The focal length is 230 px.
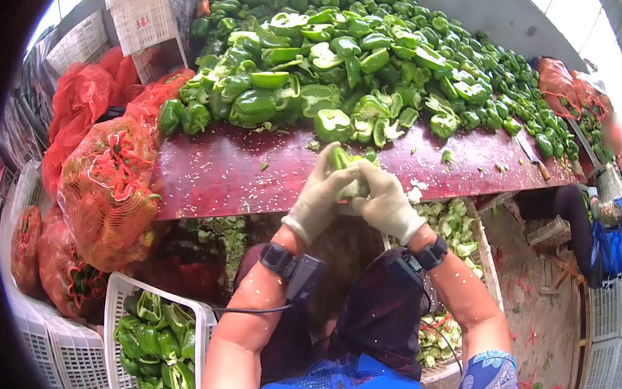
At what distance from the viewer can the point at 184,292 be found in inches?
26.49

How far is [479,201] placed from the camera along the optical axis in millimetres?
810

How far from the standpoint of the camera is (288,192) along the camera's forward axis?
49.9cm

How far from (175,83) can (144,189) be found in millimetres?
390

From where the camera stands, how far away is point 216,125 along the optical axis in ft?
1.933

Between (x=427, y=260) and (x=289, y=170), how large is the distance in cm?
35.9

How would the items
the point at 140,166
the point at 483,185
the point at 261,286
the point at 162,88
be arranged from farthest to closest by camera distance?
the point at 162,88
the point at 483,185
the point at 140,166
the point at 261,286

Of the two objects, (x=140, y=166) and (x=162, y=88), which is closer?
(x=140, y=166)

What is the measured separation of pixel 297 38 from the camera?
547mm

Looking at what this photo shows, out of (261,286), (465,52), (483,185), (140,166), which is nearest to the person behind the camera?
(261,286)

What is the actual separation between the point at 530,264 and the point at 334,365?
1.191 metres

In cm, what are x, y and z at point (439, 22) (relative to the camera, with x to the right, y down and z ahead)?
(54.2, -78.3, 66.8)

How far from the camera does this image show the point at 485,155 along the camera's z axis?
0.596 meters

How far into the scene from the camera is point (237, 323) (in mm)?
267

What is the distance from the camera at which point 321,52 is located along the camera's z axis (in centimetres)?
52.8

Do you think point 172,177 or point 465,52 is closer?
point 172,177

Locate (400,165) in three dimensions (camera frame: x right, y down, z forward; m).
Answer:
(0.230, -0.075, 0.547)

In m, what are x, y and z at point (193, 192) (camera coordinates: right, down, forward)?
(-0.283, -0.005, 0.489)

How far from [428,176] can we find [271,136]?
42.5 centimetres

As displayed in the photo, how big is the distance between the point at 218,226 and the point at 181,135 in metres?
0.396

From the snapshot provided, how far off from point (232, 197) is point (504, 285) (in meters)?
1.152

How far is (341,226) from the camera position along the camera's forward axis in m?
0.855

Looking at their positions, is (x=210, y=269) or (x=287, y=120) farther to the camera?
(x=210, y=269)
